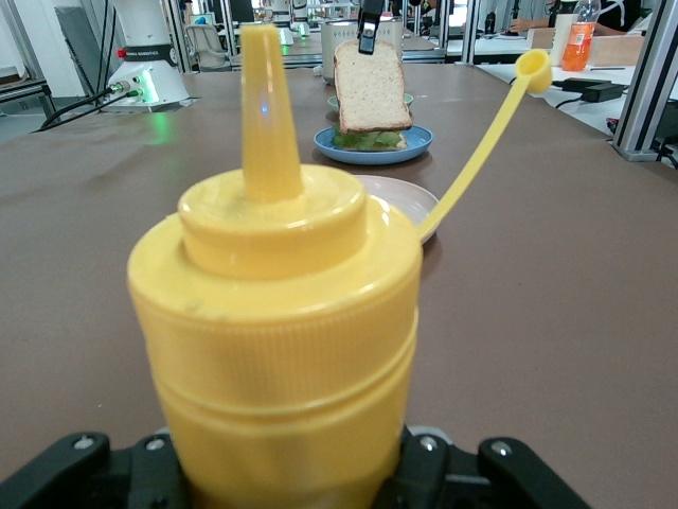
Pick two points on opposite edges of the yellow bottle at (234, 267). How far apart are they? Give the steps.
Physical size ~ 5.4 cm
Opposite edges: (128, 267), (420, 267)
Size in the image = 420 - 128 = 292 px
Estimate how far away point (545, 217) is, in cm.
46.2
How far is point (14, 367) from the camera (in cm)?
29.4
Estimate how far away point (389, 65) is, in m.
0.644
